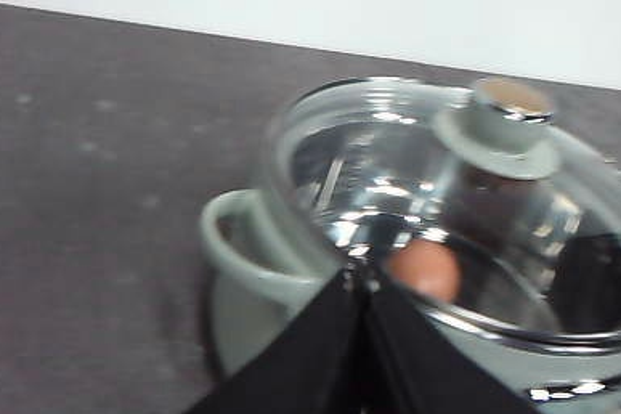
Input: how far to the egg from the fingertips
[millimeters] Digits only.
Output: 281
